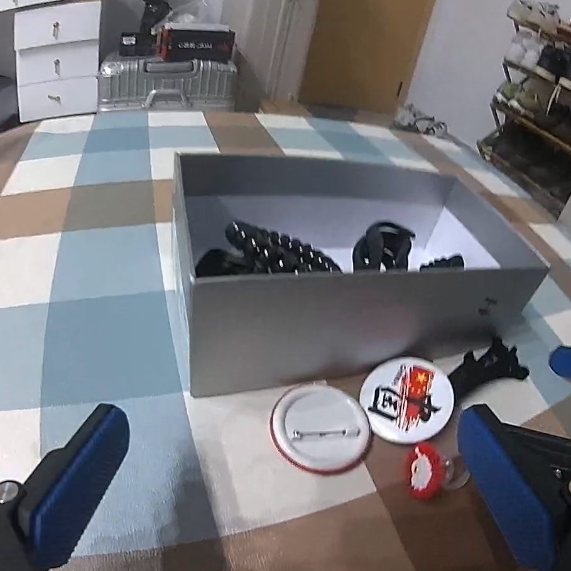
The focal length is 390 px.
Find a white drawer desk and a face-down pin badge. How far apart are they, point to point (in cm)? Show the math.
White drawer desk: pixel (54, 54), depth ≈ 100.0 cm
Face-down pin badge: pixel (321, 437), depth ≈ 14.9 cm
Difference across the image ≈ 130.4 cm
Depth difference = 100.0 - 14.9 = 85.1 cm
Straight-line distance = √(difference across the image² + depth difference²) = √(130.4² + 85.1²) = 155.7 cm
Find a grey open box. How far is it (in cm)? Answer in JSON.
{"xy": [330, 330], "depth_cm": 14.6}
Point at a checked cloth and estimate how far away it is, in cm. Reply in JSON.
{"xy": [41, 311], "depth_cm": 16.6}
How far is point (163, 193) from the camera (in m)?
0.264
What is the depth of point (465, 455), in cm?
10.0
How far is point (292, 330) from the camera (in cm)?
13.8
